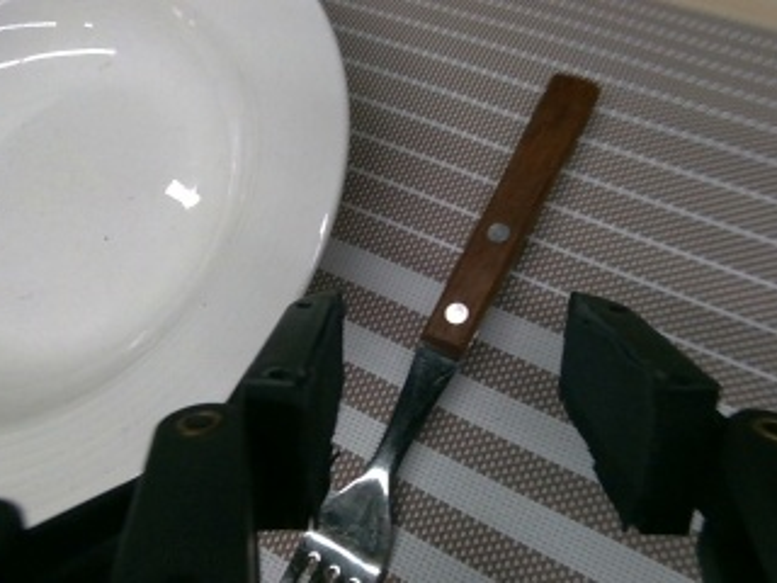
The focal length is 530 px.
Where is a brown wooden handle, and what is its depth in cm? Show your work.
Location: (562, 112)
Edges: (489, 203), (533, 226)
Apparent size = √((533 − 489)² + (226 − 203)²) = 50 px
Actual size ≈ 1.4 cm
Depth = focal length × actual size / apparent size = 530 × 1.4 / 50 = 14.8 cm
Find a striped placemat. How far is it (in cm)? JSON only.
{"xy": [700, 224], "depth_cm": 15.7}
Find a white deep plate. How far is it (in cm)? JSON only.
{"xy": [117, 129], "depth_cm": 18.7}
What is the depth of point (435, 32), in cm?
19.2
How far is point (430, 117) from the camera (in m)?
0.180
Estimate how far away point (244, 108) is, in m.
0.161
